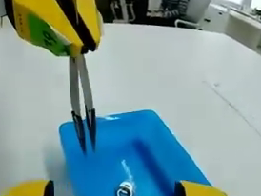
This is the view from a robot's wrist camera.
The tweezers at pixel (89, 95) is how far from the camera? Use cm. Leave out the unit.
13.0
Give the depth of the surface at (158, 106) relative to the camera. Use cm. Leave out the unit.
36.0
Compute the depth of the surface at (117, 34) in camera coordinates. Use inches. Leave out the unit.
26.0
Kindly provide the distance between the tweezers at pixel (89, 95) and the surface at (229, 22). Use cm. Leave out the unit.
321.8
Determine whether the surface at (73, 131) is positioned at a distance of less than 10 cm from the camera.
No
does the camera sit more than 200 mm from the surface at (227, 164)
Yes
